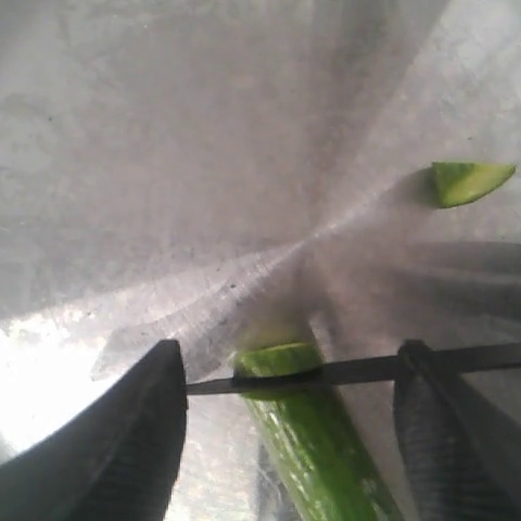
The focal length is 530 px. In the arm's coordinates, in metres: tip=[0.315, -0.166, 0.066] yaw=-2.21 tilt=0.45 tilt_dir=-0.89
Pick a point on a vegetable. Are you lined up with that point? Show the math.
Vegetable: at (304, 434)
Spot straight below the gripper: (277, 357)
Offset right in the picture ≈ 0.007 m
Offset up in the picture ≈ -0.019 m
Picture right, in the arm's axes = (cos(yaw), sin(yaw)) = (cos(-2.21), sin(-2.21)) = (-0.597, -0.803)
Picture up, in the arm's axes = (-sin(yaw), cos(yaw)) = (0.803, -0.597)
Move = offset right × picture right + offset up × picture up = 0.007 × (-0.597, -0.803) + (-0.019) × (0.803, -0.597) = (-0.019, 0.006) m
Goal = tip + move = (0.315, -0.166) + (-0.019, 0.006) = (0.296, -0.160) m
Distance to move = √((-0.019)² + 0.006²) = 0.01992 m
Lined up (within 0.02 m)? 0.01992 < 0.02, so yes
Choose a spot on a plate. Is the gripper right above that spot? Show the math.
Plate: at (156, 164)
Spot straight below the gripper: (277, 357)
Offset right in the picture ≈ -0.036 m
Offset up in the picture ≈ 0.057 m
Picture right, in the arm's axes = (cos(yaw), sin(yaw)) = (cos(-2.21), sin(-2.21)) = (-0.597, -0.803)
Picture up, in the arm's axes = (-sin(yaw), cos(yaw)) = (0.803, -0.597)
Move = offset right × picture right + offset up × picture up = -0.036 × (-0.597, -0.803) + 0.057 × (0.803, -0.597) = (0.067, -0.005) m
Goal = tip + move = (0.315, -0.166) + (0.067, -0.005) = (0.382, -0.171) m
Distance to move = √(0.067² + (-0.005)²) = 0.067 m
Lined up (within 0.02 m)? 0.067 ≥ 0.02, so no
